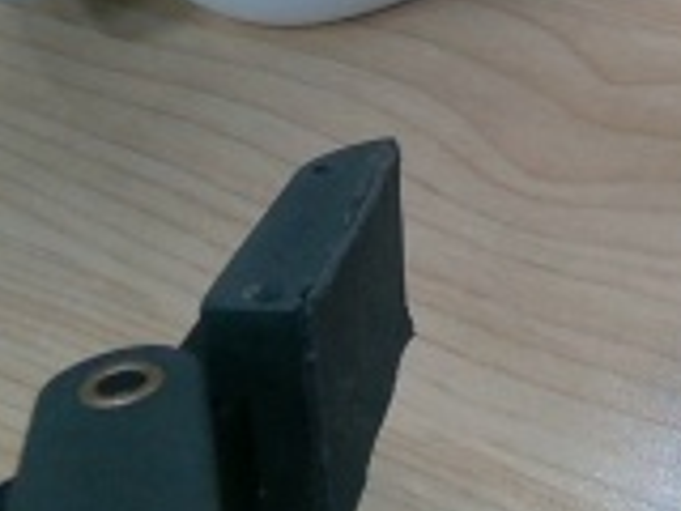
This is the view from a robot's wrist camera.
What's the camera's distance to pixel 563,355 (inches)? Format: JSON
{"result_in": 5}
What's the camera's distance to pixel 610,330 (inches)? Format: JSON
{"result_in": 5}
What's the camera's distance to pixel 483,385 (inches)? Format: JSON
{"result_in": 6}
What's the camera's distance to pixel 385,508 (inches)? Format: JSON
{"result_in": 5}
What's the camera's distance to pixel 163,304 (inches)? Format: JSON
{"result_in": 7}
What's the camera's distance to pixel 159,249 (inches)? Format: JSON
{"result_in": 7}
